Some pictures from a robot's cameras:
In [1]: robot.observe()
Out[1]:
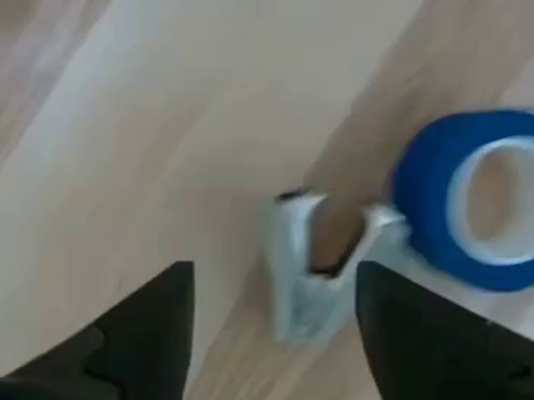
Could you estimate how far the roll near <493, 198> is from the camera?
It's roughly 7 in from the lens.

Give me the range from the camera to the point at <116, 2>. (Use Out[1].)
It's 6 in away.

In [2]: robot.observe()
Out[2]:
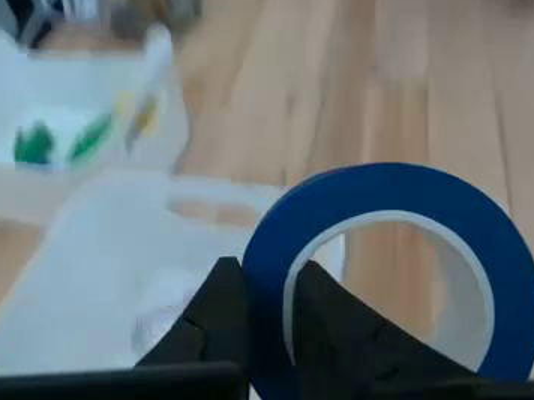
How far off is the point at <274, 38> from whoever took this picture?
18 in from the camera.

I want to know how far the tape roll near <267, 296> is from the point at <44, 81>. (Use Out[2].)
I'd say 15 in.

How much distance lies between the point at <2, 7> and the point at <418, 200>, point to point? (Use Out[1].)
They're about 6 in apart.

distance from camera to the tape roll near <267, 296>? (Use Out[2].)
3 in, roughly.

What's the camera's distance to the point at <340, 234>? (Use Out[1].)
It's 7 in away.

